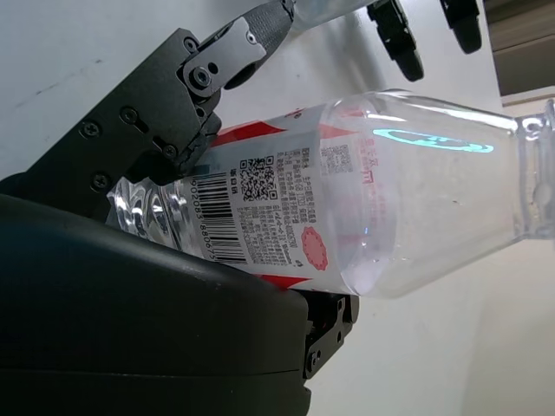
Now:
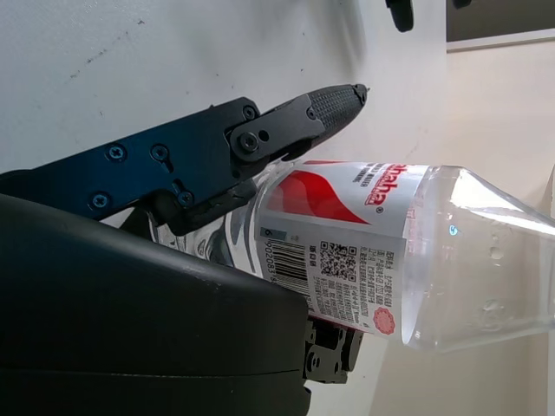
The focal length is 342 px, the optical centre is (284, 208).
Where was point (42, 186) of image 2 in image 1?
on the gripper
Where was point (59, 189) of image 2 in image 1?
on the gripper
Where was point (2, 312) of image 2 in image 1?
on the gripper
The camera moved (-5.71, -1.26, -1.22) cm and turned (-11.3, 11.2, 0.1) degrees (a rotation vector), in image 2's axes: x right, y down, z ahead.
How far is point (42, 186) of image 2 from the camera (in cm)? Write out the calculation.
Same point in image 1: it moves with the camera, so can't triangulate
Estimated depth ~ 6.5 cm
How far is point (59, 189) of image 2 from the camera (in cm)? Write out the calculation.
Same point in image 1: it moves with the camera, so can't triangulate
Estimated depth ~ 6.6 cm
